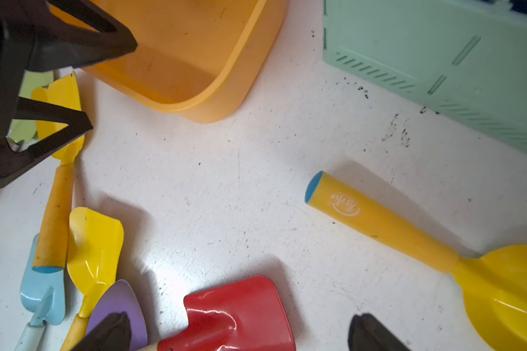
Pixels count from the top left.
Compute the depth of the red shovel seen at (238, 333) in camera coordinates. (in millimeters) Roughly is fine.
Around 211 mm.
tell me up or down in the wrist image to point at the red shovel
Down.
How much left-right adjustment before the fingers are lined up with the red shovel, in millimeters? Roughly is fine.
Left by 7 mm.
